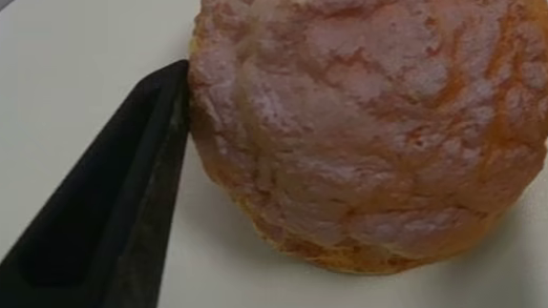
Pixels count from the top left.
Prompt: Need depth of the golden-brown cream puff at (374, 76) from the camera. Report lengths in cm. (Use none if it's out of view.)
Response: The camera is 9.9 cm from the golden-brown cream puff at (374, 76).

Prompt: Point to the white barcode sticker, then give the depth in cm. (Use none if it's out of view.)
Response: none

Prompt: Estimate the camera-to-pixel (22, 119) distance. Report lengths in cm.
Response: 18.3 cm, roughly.

